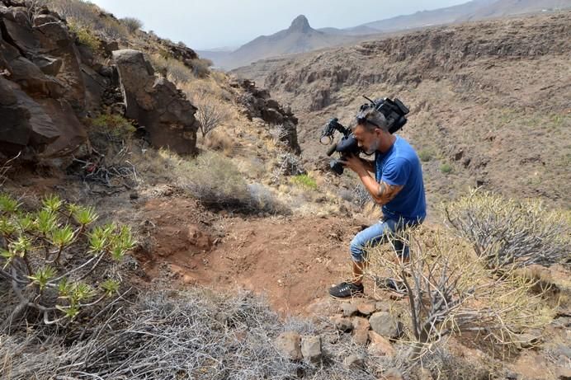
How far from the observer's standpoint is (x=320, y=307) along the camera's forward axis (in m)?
2.91

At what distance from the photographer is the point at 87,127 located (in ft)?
16.5

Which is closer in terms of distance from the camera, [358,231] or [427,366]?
[427,366]

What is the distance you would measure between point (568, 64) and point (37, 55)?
35802 millimetres

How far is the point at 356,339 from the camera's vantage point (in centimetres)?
243

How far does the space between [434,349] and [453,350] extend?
0.39 metres

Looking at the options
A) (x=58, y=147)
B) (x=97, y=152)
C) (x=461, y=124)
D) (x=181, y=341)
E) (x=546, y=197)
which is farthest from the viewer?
(x=461, y=124)

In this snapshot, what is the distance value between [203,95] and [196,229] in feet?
27.7

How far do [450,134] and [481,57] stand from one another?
11.6 m

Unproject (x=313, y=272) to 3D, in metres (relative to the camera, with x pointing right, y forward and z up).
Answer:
(0.29, 3.49, -0.88)

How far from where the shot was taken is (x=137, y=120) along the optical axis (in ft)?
20.8

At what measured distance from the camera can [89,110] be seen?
5.39m

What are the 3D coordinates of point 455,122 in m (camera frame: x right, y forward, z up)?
(14.97, 28.80, 5.95)

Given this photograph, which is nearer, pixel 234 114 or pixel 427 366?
pixel 427 366

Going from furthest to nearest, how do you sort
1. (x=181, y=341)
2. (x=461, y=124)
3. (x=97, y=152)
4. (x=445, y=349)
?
(x=461, y=124), (x=97, y=152), (x=445, y=349), (x=181, y=341)

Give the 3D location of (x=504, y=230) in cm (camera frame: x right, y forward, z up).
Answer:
(294, 440, -54)

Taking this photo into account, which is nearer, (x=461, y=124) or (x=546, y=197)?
(x=546, y=197)

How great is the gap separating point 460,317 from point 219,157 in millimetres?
5572

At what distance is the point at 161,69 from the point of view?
11.4 metres

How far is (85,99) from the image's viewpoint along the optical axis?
493 cm

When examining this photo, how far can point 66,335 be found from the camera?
1.84 meters

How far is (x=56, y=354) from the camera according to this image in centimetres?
172

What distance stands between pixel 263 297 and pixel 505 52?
127ft
